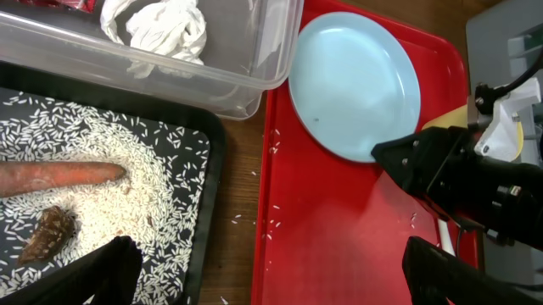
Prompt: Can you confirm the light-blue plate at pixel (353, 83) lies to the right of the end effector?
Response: yes

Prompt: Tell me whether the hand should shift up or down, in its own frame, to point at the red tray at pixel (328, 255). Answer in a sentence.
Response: For pointing at the red tray at pixel (328, 255), the required vertical shift in gripper coordinates is down.

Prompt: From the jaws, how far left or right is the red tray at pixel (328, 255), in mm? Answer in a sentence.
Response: For the fingers to line up with the red tray at pixel (328, 255), the hand should shift 63 millimeters right.

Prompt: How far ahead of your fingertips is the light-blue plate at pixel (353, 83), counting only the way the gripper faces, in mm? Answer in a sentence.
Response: Depth-wise, along the approach, the light-blue plate at pixel (353, 83) lies in front of the fingers by 277 millimeters.

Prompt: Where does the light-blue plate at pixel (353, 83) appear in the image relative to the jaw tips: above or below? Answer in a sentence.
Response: In the image, the light-blue plate at pixel (353, 83) is above the jaw tips.

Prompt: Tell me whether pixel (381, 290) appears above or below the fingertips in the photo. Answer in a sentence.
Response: In the photo, pixel (381, 290) is below the fingertips.

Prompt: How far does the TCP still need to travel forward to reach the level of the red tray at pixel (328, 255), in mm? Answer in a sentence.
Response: Along the tool axis, the red tray at pixel (328, 255) sits beyond the tool tip by 151 millimeters.

